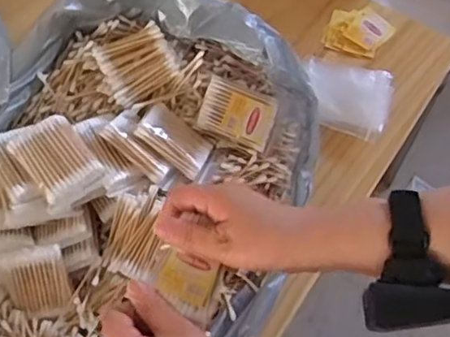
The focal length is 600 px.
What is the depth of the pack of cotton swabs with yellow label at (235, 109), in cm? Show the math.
Edge pixels: (201, 102), (271, 130)
Actual size ≈ 7.7 cm
Apparent size = sqrt((271 - 201)^2 + (130 - 102)^2) = 75 px
Depth = focal length * actual size / apparent size = 600 * 7.7 / 75 = 61.6 cm
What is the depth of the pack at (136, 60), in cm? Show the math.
Edge pixels: (104, 81), (175, 53)
Actual size ≈ 7.8 cm
Apparent size = sqrt((175 - 104)^2 + (81 - 53)^2) = 76 px
Depth = focal length * actual size / apparent size = 600 * 7.8 / 76 = 61.6 cm
